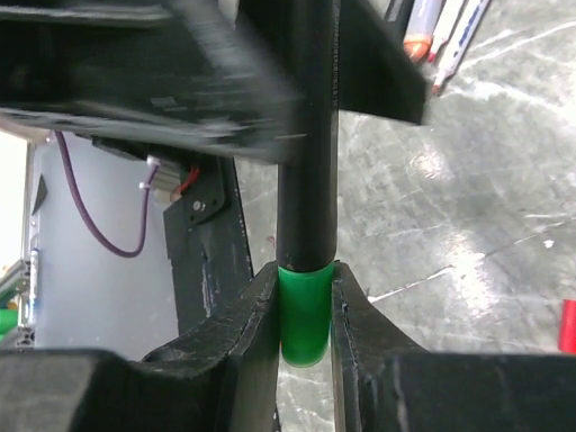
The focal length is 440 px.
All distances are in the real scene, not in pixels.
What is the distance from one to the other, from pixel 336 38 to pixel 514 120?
0.24 metres

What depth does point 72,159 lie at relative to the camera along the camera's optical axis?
798 mm

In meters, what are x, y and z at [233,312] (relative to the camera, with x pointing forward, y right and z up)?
(0.100, -0.012, -0.022)

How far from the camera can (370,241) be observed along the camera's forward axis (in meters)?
0.36

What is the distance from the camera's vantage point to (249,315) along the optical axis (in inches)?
3.83

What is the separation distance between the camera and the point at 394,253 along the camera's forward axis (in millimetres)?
339

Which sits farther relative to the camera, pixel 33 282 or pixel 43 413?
pixel 33 282

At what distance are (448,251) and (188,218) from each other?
31.1 cm

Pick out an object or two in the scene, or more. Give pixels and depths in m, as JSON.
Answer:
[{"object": "green pen cap", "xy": [303, 326], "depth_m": 0.123}, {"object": "black marker barrel", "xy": [309, 118], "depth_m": 0.107}]

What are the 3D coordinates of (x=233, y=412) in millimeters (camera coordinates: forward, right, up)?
(67, -8, -29)

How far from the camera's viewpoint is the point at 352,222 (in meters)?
0.37

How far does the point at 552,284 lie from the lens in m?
0.26

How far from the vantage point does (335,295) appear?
110 millimetres

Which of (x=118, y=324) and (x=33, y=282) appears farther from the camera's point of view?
(x=33, y=282)

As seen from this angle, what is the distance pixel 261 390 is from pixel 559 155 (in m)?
0.27

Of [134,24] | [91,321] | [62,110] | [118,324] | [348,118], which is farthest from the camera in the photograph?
[91,321]

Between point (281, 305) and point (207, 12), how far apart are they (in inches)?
2.99

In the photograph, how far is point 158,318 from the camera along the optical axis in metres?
0.53
